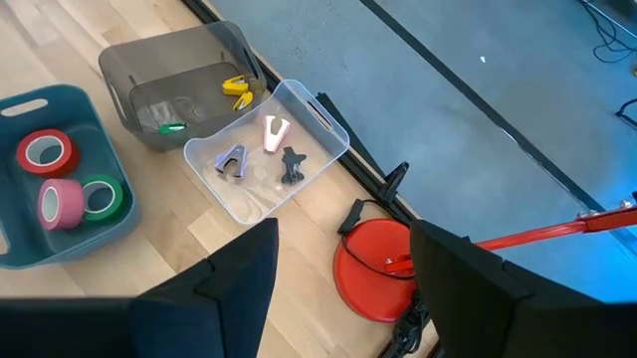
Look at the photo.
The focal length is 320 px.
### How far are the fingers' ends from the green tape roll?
~43 centimeters

